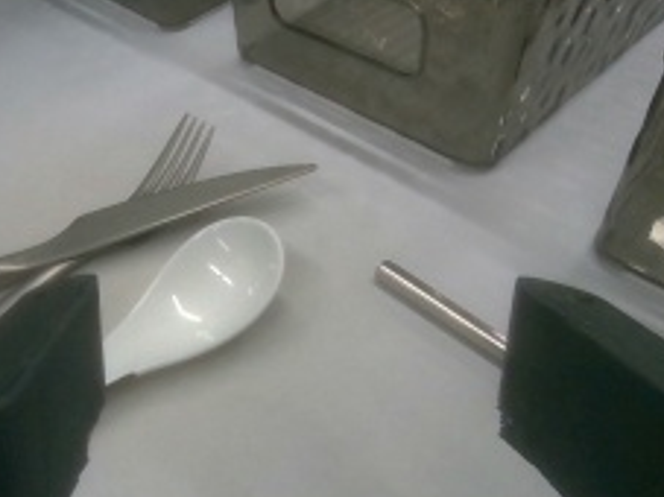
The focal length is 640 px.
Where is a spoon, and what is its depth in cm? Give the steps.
Location: (209, 293)
Edges: (121, 379), (270, 230)
Apparent size = sqrt((270 - 121)**2 + (379 - 230)**2) = 211 px
Physical size ~ 7.0 cm
Distance from the camera = focal length * physical size / apparent size = 640 * 7.0 / 211 = 21.2 cm
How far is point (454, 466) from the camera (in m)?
0.182
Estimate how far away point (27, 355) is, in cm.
7.5
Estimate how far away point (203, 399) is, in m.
0.204
